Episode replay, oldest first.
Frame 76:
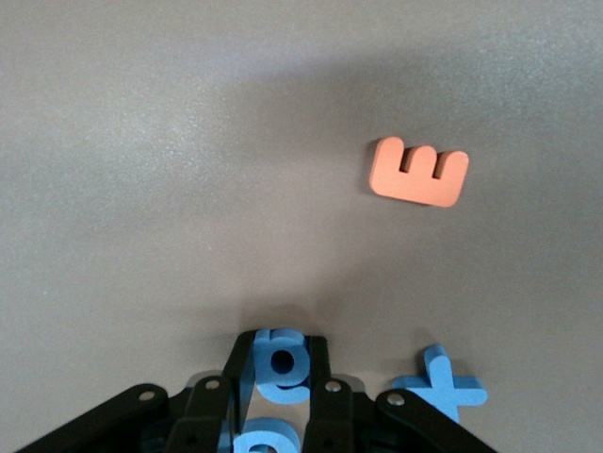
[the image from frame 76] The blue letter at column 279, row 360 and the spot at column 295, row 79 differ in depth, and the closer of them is the spot at column 295, row 79.
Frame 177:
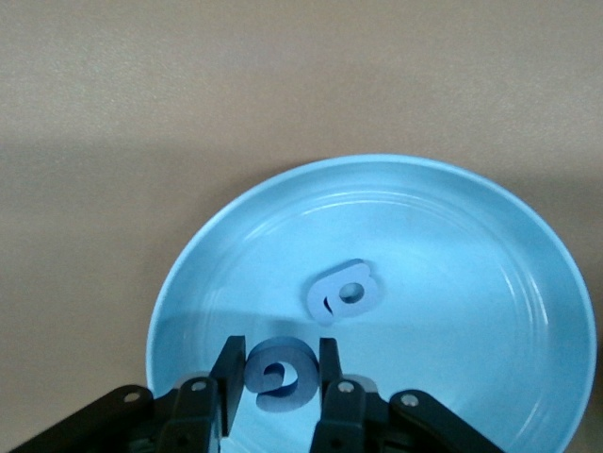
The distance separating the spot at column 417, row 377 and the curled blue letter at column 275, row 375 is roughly 7.7 centimetres.
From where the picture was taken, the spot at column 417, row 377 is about 18.2 centimetres away.
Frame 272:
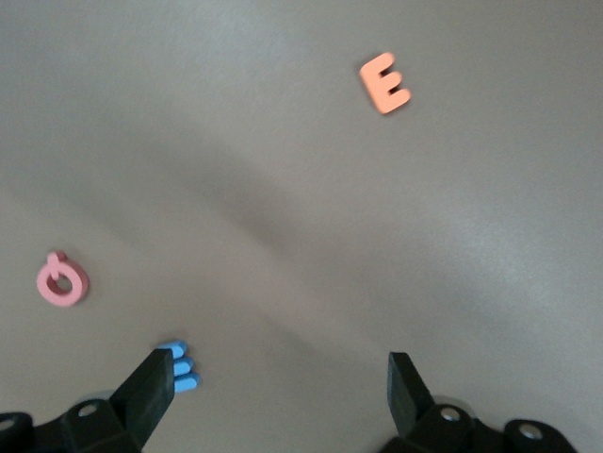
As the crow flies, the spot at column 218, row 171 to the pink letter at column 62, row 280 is 14.2 centimetres.
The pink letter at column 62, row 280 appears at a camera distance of 26.3 centimetres.
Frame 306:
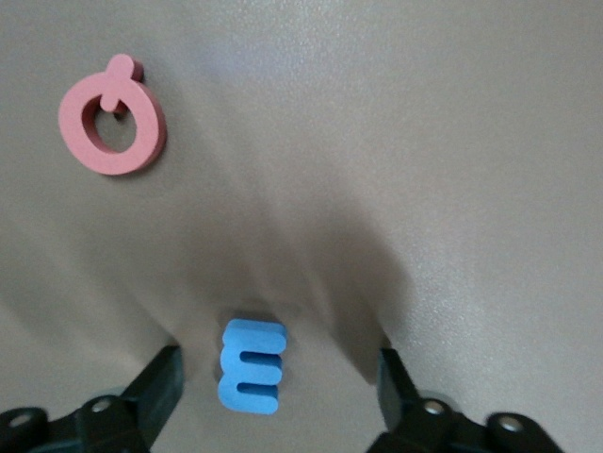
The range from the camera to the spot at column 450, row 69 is 12.3 centimetres.
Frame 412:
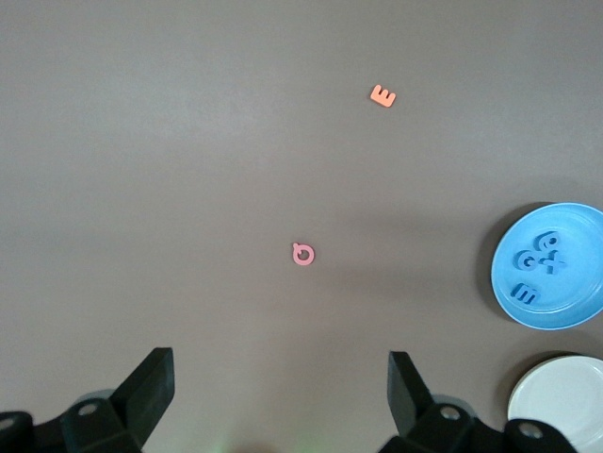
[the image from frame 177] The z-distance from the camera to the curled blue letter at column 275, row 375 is 15.0 centimetres.
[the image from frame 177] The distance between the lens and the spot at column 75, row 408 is 19.8 centimetres.
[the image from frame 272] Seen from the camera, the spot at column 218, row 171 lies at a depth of 24.1 centimetres.
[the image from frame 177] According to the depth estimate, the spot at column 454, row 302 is 17.2 centimetres from the camera.
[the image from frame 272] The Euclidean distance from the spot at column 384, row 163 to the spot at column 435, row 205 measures 4.5 centimetres.
